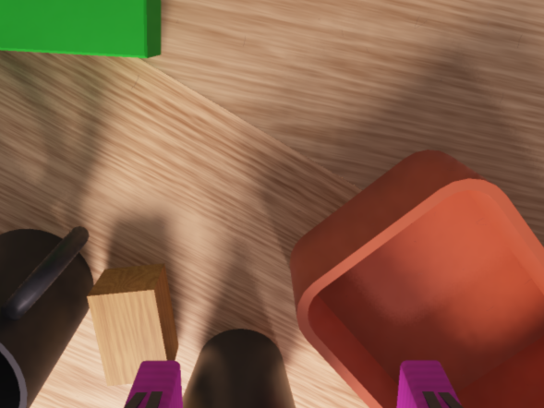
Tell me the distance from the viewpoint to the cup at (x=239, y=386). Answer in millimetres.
283

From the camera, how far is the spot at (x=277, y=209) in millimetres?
328

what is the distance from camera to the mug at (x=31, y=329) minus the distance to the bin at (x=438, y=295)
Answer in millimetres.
-89

